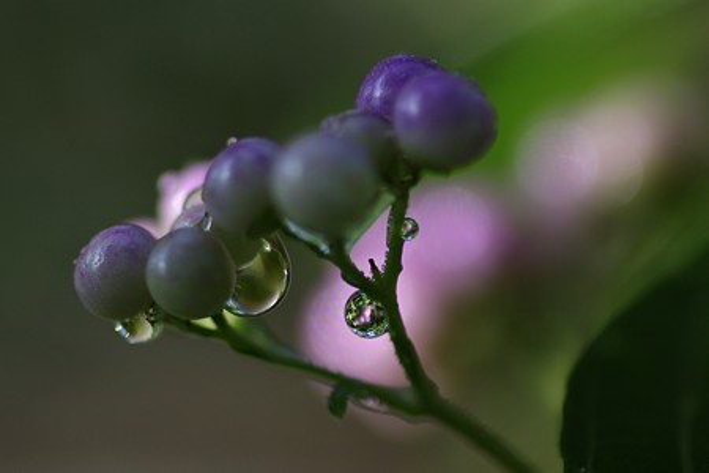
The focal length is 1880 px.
Tell me the distance from the viewpoint to the small water bead near 262,279.
[A] 7 cm
[B] 4 cm
[C] 13 cm
[A] 7 cm
From the berry cluster near 285,197, how far is the small water bead near 262,279? A rough figure will do.
1 cm
